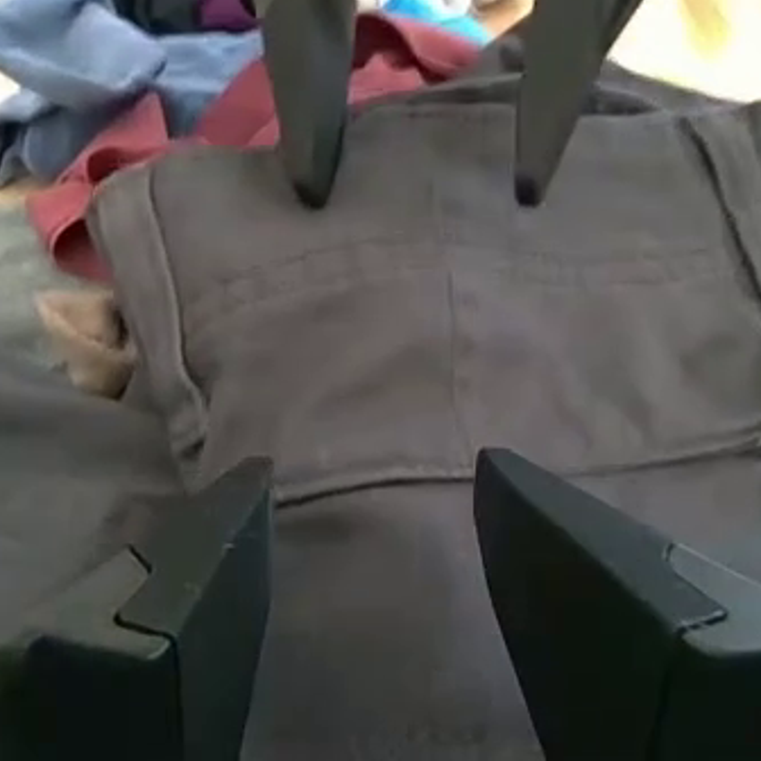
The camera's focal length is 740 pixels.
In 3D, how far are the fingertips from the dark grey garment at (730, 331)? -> 12.1 cm.
